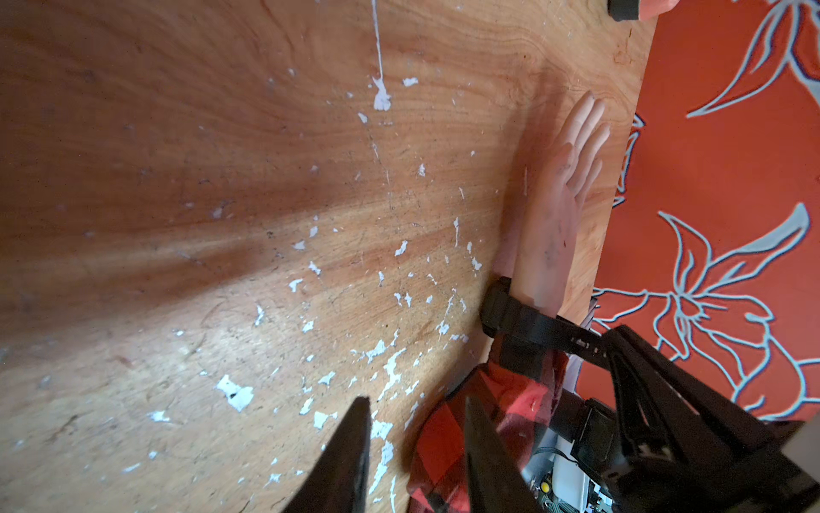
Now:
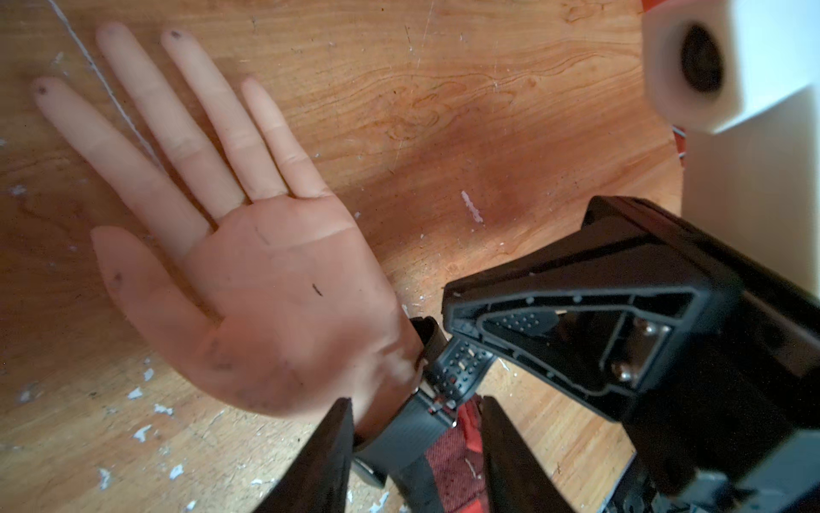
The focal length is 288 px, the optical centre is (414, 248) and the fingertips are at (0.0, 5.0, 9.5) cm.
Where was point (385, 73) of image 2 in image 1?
[525, 34]
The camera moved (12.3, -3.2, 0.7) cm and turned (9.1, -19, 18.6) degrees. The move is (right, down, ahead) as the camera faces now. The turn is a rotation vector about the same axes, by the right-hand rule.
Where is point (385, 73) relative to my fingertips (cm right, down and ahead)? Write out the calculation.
Same point in image 1: (525, 34)
Lens distortion: small
Without the rotation = (525, 34) rotated by (-9.1, 19, -18.6) degrees = (555, 33)
Shift in x = 555 - 385 = 170 px
Pixels from centre = 555 - 414 = 141 px
Depth = (focal length × move right - pixels from centre × move ahead) / shift = (288 × 12.3 - 141 × 0.7) / 170 = (3542.4 - 98.7) / 170 = 3443.7 / 170 = 20.3 cm
Right of the camera ≈ -2.1 cm
Down from the camera ≈ -11.6 cm
From the fingertips = (right, down, depth) - fingertips = (-2.1, -11.6, 20.3) - (0.0, 5.0, 9.5) = (-2.1, -16.6, 10.8) cm
Between the fingers? no
